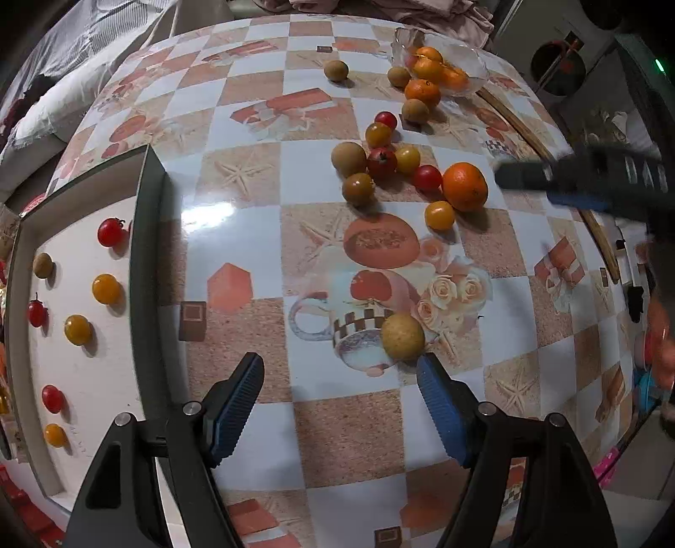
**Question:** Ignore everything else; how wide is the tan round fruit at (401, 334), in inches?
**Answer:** Approximately 0.9 in

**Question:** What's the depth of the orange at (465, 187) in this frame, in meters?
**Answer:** Approximately 0.161 m

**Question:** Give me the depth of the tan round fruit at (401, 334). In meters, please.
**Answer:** Approximately 0.137 m

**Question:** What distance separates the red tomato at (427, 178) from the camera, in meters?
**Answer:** Approximately 0.171 m

